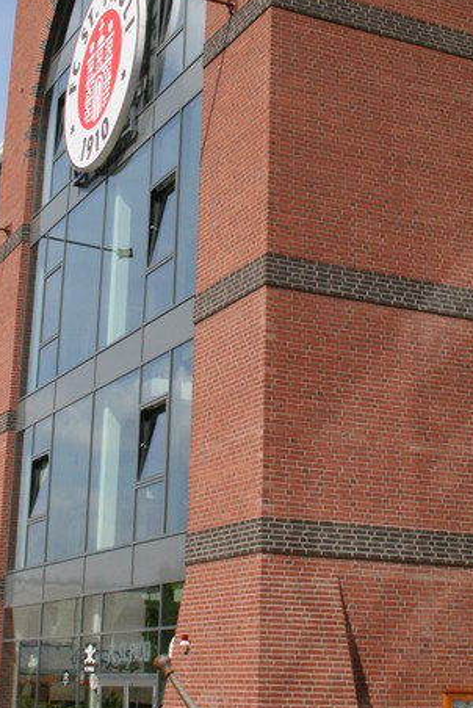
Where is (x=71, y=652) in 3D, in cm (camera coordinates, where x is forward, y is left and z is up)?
(2222, 270, -484)

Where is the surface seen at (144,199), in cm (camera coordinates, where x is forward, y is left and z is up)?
(2115, 146, 246)

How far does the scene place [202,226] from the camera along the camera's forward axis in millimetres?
18184

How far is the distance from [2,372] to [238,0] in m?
11.8

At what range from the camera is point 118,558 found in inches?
801

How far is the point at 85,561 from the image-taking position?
2187 centimetres

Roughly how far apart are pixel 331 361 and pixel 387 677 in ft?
12.3

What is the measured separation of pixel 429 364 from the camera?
17176mm

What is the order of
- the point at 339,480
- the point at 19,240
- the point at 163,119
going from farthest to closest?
the point at 19,240
the point at 163,119
the point at 339,480

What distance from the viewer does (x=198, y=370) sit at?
58.1 ft

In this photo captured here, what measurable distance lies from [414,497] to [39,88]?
1474cm

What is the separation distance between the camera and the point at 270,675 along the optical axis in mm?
14856

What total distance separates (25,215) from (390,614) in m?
14.0

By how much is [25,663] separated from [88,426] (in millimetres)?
4904

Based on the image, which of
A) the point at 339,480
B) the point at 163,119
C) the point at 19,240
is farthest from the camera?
the point at 19,240

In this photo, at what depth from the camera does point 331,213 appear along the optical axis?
55.0 ft

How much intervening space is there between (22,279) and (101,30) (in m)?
5.58

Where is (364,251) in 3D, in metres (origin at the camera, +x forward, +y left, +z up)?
(16.93, -1.62, 1.31)

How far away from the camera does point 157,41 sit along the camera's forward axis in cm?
2147

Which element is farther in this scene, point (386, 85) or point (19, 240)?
point (19, 240)

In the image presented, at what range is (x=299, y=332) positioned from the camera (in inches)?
637

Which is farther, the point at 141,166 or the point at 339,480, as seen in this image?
the point at 141,166

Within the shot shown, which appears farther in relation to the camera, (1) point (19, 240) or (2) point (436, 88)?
(1) point (19, 240)
